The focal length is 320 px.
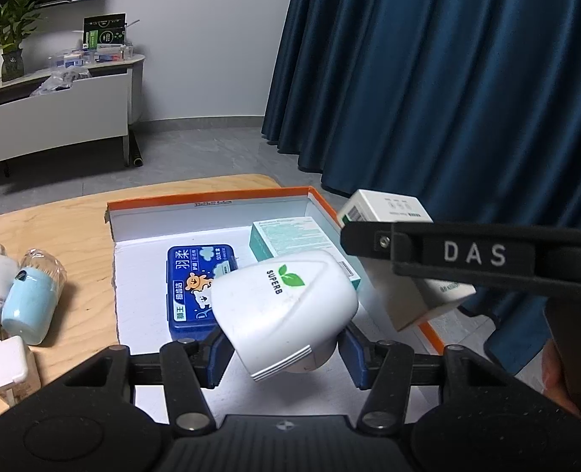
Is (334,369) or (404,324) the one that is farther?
(334,369)

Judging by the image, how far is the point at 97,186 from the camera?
1030 millimetres

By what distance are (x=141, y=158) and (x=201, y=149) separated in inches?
11.40

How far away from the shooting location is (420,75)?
0.865 meters

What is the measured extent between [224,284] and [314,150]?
1.305 metres

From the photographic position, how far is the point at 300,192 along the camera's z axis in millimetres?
364

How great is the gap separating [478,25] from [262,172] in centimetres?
101.9

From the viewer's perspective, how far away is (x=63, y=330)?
0.207 m

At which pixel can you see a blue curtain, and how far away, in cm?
(458, 72), 74.8 cm

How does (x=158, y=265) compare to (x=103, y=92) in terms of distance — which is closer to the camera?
(x=158, y=265)

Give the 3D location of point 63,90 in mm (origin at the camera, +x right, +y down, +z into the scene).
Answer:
(-737, -493, 756)

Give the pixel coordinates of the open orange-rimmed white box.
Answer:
[213,201]

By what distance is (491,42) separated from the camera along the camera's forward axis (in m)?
0.606

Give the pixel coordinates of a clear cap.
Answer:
(46, 265)

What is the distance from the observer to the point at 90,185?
1.024 metres

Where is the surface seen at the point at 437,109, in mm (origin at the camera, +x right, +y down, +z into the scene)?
(454, -399, 852)

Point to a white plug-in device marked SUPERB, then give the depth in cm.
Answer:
[284,300], 12.2 cm

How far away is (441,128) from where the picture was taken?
2.771ft

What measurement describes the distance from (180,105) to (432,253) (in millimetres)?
1672

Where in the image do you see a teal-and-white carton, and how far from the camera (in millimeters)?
(289, 237), 307 millimeters

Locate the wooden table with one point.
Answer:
(77, 219)

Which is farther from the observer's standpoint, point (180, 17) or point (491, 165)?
point (180, 17)

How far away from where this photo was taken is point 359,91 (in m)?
1.062
